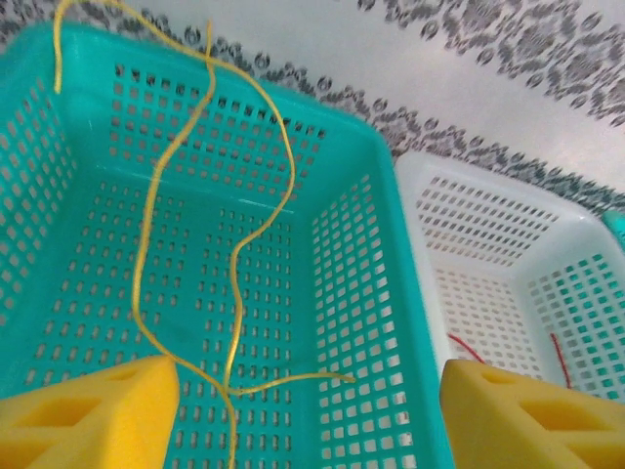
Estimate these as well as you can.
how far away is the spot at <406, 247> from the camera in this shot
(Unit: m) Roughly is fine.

0.26

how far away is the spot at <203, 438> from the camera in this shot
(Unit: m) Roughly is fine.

0.24

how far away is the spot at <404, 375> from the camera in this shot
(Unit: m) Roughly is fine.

0.22

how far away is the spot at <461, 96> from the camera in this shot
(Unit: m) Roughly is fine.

0.36

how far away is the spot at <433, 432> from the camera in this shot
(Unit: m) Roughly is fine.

0.19

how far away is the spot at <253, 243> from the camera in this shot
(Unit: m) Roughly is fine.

0.33

